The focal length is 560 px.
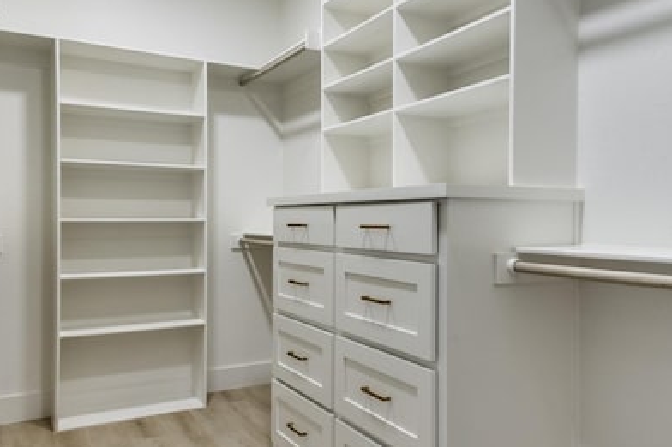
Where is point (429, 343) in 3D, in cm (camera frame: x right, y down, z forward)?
(25, 32, 148)

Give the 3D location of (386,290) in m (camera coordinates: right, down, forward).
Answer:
(0.15, 0.20, 1.65)

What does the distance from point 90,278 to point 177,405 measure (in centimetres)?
84

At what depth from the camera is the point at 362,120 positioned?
7.45 ft

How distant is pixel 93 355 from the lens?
2914mm

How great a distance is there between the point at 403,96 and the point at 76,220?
1.69 meters

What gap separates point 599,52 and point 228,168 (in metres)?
2.23

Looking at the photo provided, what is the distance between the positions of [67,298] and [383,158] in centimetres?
178

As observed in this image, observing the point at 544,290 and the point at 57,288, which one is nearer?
the point at 544,290

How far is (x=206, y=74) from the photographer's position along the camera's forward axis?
2.95 meters

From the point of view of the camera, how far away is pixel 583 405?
5.44ft

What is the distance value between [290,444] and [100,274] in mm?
1272

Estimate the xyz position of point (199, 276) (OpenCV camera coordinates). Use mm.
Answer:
(-759, 294, 3072)

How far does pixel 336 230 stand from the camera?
189 cm

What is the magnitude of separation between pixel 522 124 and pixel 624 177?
32 cm

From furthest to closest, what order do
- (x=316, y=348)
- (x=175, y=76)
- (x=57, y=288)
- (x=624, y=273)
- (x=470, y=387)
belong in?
1. (x=175, y=76)
2. (x=57, y=288)
3. (x=316, y=348)
4. (x=470, y=387)
5. (x=624, y=273)

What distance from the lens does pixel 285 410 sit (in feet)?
7.34

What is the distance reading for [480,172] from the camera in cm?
203

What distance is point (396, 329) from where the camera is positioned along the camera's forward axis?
1.60 meters

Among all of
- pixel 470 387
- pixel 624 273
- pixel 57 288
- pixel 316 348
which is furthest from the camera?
pixel 57 288

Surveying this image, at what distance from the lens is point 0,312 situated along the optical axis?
277 centimetres

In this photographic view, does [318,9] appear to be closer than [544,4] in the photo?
No
